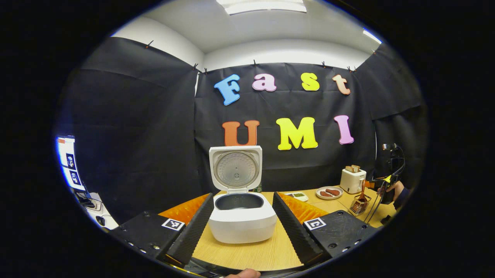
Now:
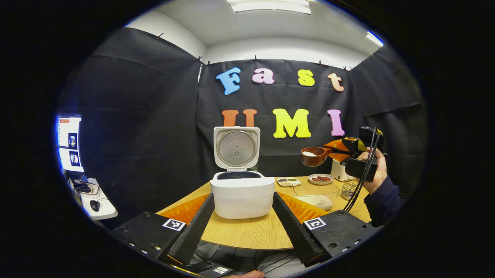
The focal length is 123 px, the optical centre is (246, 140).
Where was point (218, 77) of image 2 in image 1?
[216, 86]
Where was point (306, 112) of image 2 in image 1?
[312, 120]
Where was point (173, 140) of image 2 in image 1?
[172, 156]
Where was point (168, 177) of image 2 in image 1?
[169, 193]
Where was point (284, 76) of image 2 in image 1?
[286, 81]
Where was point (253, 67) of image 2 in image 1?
[253, 73]
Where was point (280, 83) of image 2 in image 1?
[283, 90]
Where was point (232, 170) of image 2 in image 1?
[232, 192]
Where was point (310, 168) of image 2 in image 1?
[317, 180]
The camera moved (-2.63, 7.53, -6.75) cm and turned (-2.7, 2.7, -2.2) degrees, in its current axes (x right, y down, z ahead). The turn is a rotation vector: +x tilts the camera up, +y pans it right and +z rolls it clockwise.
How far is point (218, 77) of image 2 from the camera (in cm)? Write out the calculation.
In image 1: (216, 86)
Lens distortion: too large to triangulate
Estimated depth: about 107.1 cm
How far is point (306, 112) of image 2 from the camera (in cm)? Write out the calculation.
In image 1: (312, 120)
Lens distortion: too large to triangulate
Estimated depth: about 98.1 cm
